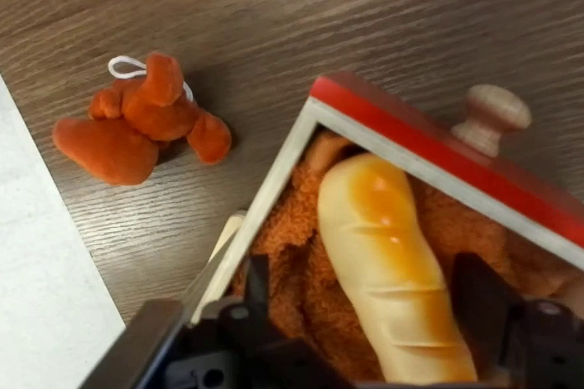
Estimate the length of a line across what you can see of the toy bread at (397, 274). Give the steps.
Actual size ≈ 3.1 cm
Endpoints: (345, 294), (437, 260)
Size in the image = √((437 − 345)² + (294 − 260)²) = 98 px
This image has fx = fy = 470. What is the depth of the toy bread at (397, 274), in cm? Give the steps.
Depth = focal length × actual size / size in the image = 470 × 3.1 / 98 = 14.9 cm
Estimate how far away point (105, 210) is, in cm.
29.2
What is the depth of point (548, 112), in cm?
20.0
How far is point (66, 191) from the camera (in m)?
0.296
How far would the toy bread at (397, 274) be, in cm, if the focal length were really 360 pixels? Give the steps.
Depth = focal length × actual size / size in the image = 360 × 3.1 / 98 = 11.4 cm
